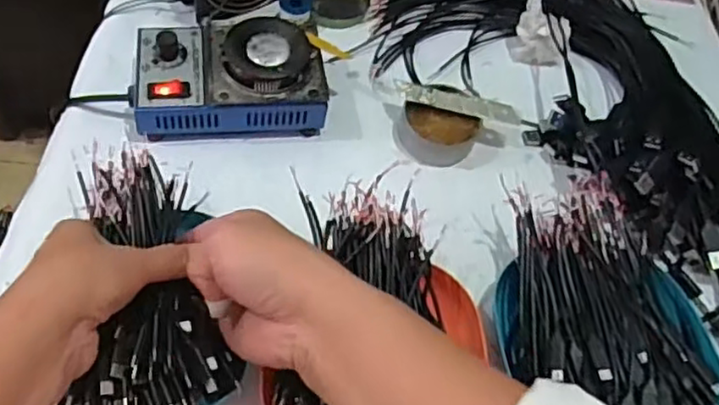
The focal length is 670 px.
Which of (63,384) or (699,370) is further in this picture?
(699,370)

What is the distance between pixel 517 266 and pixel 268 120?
8.39 inches

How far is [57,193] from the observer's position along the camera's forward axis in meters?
0.485

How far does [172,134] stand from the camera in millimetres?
513

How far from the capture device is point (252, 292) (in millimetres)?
335

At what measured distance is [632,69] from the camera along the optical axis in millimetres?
609

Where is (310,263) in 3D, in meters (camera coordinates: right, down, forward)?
(-0.025, 0.030, 0.338)

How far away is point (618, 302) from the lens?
0.468 metres

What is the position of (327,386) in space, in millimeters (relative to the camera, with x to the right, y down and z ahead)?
(-16, 86, 329)

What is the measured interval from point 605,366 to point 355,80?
0.299 meters

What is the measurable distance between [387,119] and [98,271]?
30.5 cm

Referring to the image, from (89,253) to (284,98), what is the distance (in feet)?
0.744

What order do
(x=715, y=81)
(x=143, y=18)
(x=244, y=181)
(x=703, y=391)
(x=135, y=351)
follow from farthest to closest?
(x=715, y=81), (x=143, y=18), (x=244, y=181), (x=703, y=391), (x=135, y=351)

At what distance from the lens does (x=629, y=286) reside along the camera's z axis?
18.92 inches

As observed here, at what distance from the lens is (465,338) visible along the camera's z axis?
0.465 m

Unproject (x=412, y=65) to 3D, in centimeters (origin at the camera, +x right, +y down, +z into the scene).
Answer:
(4.7, -12.4, 60.7)

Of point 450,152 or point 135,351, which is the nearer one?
point 135,351

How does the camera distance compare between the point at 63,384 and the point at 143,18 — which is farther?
the point at 143,18

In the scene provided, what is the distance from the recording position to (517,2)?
64.5cm

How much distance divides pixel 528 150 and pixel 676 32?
227mm

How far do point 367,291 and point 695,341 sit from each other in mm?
264

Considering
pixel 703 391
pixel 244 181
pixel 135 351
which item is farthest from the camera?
pixel 244 181

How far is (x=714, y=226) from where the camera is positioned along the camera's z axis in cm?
52.4
